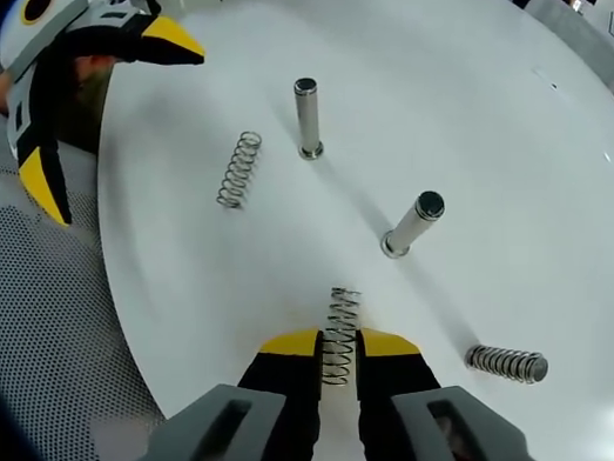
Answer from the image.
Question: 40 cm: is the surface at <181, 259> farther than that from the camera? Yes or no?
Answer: No

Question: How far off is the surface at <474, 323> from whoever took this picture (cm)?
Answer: 11.6 cm

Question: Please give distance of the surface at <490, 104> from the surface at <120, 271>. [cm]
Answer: 35.2 cm

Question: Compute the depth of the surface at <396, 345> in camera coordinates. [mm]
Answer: 86 mm

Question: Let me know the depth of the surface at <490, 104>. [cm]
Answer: 17.0 cm

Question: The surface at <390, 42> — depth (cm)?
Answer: 20.6 cm

